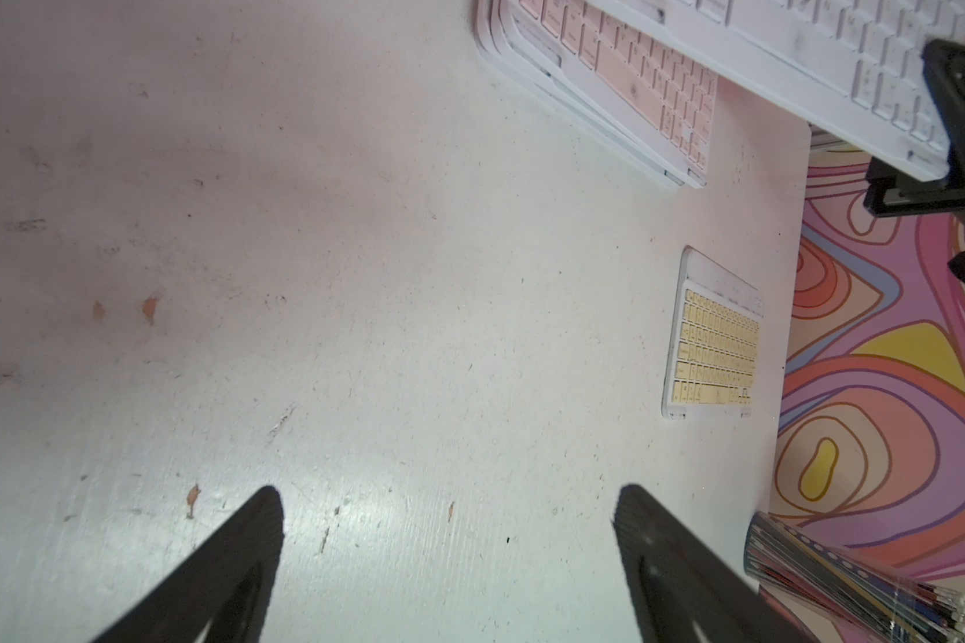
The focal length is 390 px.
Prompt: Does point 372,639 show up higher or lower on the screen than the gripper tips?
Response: lower

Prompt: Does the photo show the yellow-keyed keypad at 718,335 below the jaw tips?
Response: no

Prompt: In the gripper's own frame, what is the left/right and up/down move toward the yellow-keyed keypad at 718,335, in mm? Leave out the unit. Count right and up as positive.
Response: 290, -140

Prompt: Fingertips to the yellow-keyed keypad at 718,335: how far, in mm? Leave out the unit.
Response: 431

